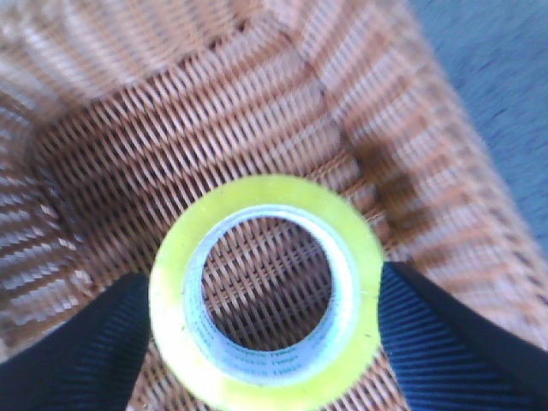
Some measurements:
Next, the distance between the spot at pixel (254, 52) and the tape at (175, 329).
Answer:
About 17.0 cm
What depth would a depth sensor at the camera report for the tape at (175, 329)?
Answer:
About 20.5 cm
Camera distance of the spot at pixel (386, 265)?
Answer:
About 11.2 cm
Is it more than 40 cm from the camera to the spot at pixel (254, 52)?
Answer:
No
is the spot at pixel (306, 81) further away than 16 cm from cam
Answer:
Yes
What's the range from the camera to the spot at pixel (254, 51)?
Answer:
About 26.7 cm
